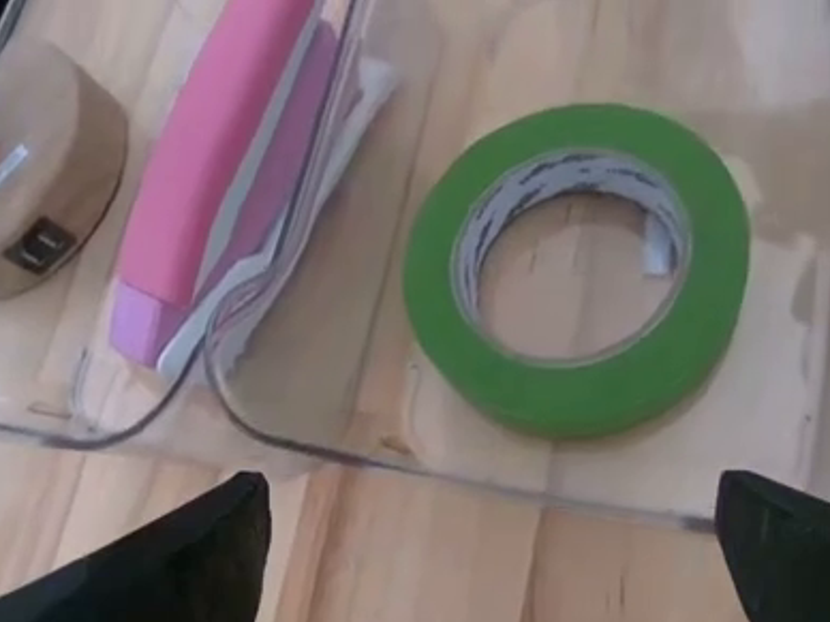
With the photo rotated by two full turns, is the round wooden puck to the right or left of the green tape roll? left
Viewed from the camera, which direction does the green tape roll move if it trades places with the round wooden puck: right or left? left
